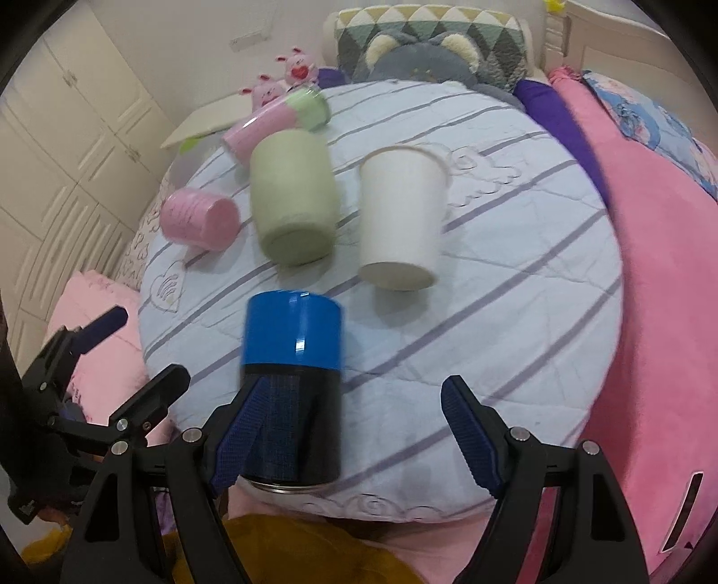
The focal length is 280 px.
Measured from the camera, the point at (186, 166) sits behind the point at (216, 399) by 74.1cm.
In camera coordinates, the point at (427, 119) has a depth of 27.6cm.
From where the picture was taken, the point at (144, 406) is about 9.9cm away.
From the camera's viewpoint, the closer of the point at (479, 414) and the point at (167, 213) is the point at (479, 414).
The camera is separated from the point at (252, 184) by 20.8cm.
